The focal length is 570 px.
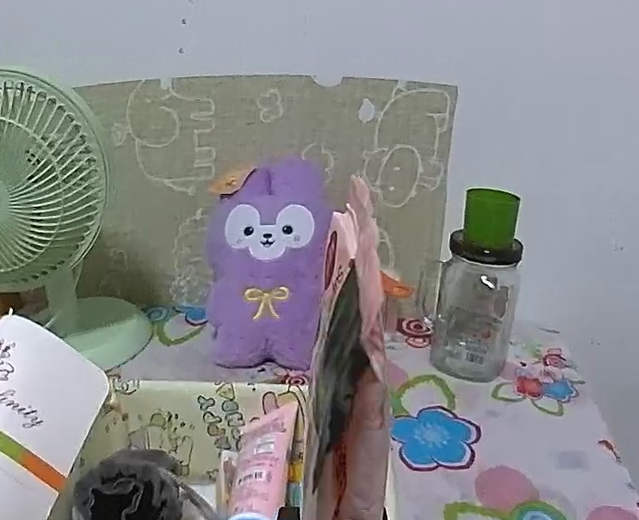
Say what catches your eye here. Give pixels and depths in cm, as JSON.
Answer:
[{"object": "pink wipes packet", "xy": [355, 488], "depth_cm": 6.4}]

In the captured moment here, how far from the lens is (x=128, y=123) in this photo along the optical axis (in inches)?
25.10

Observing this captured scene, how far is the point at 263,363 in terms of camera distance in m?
0.579

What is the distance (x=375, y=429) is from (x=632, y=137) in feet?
2.172

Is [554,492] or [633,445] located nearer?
[554,492]

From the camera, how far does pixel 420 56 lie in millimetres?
589

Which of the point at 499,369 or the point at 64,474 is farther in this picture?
the point at 499,369

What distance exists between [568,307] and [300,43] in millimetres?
451

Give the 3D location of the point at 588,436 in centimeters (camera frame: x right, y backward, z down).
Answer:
(25.4, -46.7, 15.5)

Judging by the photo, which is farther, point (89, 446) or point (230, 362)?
point (230, 362)

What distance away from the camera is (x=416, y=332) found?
0.653 meters

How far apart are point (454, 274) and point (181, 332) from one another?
1.041 ft

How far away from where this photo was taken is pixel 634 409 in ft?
2.322

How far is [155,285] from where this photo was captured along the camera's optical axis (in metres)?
0.706

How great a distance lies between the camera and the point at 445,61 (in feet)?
1.931

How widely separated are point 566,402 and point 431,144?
12.38 inches

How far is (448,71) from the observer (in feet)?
1.943

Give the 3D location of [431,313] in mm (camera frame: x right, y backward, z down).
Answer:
(135, -676, 63)
